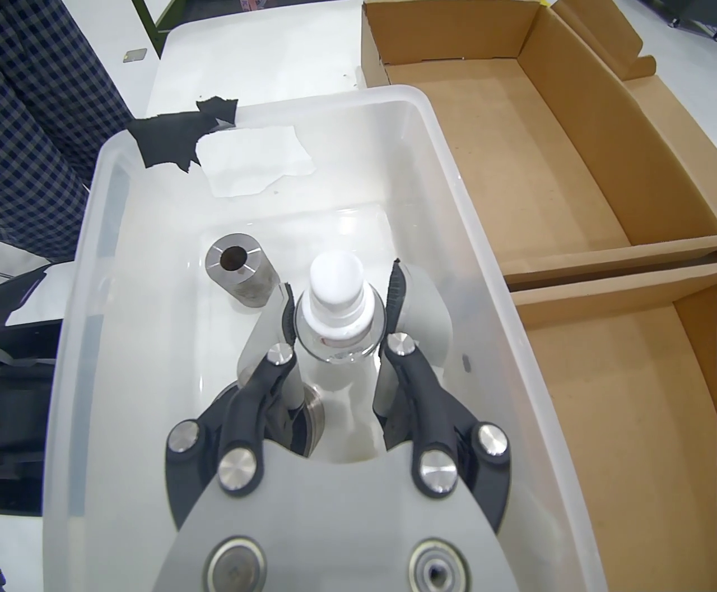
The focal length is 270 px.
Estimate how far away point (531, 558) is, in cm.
10.0
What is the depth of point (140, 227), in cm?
17.2
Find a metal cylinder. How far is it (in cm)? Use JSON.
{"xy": [240, 272], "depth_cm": 17.0}
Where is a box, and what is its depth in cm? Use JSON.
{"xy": [531, 169], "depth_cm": 25.0}
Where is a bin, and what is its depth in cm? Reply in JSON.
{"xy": [447, 161], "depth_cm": 13.8}
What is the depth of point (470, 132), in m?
0.269
